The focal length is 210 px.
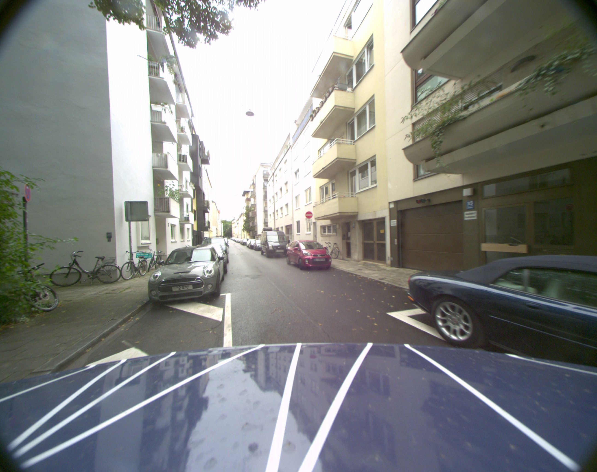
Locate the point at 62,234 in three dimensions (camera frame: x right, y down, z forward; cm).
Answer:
(-820, -14, 726)

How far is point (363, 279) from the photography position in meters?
8.42

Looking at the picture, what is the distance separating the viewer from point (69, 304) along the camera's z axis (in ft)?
18.7

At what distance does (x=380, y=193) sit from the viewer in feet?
31.7

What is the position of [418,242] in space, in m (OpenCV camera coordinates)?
(4.58, 0.17, 8.08)

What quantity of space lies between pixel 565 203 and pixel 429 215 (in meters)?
3.32

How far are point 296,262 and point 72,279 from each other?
340 inches

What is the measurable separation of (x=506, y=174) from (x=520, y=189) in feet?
4.06

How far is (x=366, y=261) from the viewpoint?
1143 centimetres

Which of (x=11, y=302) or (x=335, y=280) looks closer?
(x=11, y=302)

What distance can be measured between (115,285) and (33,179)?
426 centimetres

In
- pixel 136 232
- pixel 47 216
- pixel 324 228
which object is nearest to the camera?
pixel 47 216

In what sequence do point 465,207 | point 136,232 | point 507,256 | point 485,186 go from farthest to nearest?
point 136,232
point 465,207
point 485,186
point 507,256

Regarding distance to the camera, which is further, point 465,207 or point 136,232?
point 136,232

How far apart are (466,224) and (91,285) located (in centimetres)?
1255

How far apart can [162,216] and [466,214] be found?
47.5 feet

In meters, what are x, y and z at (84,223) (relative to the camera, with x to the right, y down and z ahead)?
(-7.69, -0.52, 7.50)

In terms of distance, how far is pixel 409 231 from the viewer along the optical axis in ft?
27.8

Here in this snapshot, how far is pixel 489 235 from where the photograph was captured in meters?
5.98

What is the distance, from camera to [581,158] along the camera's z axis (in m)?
4.09

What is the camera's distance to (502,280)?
8.47 ft

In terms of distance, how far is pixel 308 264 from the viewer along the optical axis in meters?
10.1

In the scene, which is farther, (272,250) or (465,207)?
(272,250)
